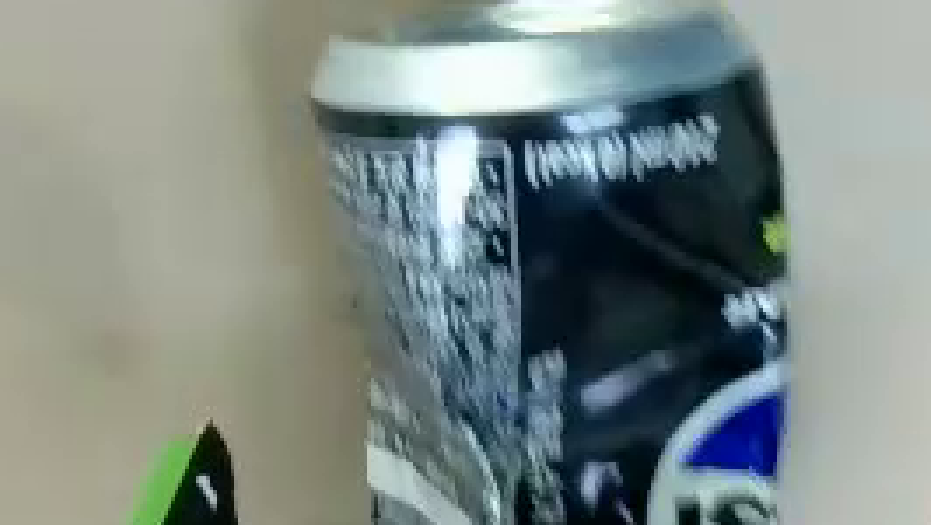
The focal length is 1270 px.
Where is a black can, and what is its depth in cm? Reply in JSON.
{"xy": [554, 180], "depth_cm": 12.7}
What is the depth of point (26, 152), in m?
0.162
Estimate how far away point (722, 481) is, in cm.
14.5
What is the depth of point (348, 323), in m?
0.177
